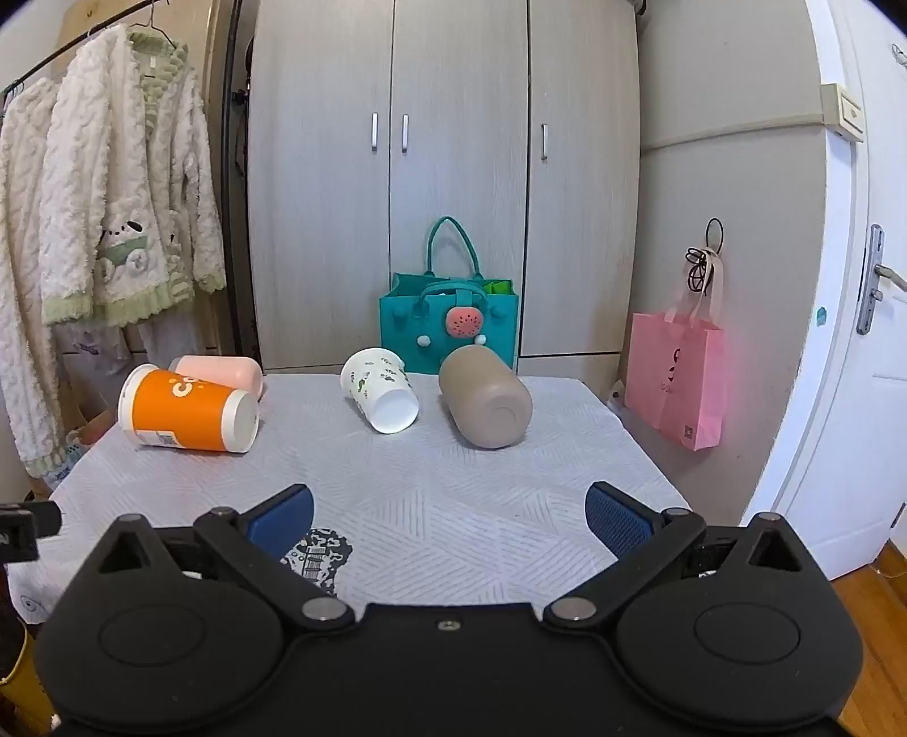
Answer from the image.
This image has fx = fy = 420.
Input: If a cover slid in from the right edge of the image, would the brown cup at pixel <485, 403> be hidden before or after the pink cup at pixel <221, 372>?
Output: before
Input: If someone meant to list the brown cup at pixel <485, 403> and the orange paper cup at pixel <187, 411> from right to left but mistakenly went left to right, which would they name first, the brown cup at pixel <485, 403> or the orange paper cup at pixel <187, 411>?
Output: the orange paper cup
